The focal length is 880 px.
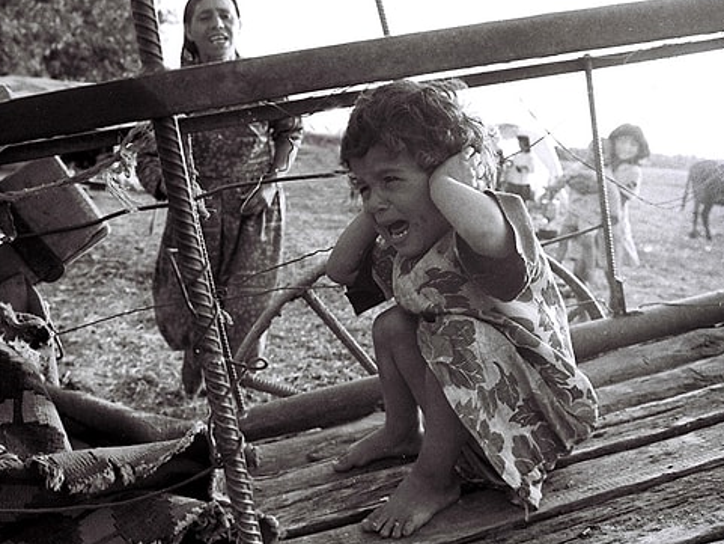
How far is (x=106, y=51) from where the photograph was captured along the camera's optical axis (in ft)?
38.8

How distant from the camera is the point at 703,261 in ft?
26.8

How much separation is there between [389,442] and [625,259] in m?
5.95

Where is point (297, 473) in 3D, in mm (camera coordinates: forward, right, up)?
(2215, -163, -508)

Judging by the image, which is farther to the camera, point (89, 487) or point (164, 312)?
point (164, 312)

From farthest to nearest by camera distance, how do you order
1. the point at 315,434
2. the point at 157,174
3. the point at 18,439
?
the point at 157,174 → the point at 315,434 → the point at 18,439

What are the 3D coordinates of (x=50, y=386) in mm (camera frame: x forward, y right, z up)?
(2502, -895, -329)

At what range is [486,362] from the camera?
183 cm

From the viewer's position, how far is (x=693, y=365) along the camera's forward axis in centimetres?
262

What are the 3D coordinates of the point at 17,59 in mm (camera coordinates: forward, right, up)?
(10302, -4090, 2519)

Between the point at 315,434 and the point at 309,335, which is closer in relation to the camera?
the point at 315,434

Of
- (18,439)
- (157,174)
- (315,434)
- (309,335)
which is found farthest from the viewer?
(309,335)

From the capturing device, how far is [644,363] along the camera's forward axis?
2.72 meters

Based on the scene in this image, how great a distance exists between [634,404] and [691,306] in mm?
733

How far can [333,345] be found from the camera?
6.39 meters

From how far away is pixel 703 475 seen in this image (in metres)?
1.89

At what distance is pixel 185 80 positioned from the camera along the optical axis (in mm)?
1054

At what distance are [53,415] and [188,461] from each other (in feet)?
1.34

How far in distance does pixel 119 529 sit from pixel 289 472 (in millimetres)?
700

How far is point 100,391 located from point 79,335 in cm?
122

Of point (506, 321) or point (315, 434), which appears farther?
point (315, 434)

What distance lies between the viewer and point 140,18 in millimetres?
983
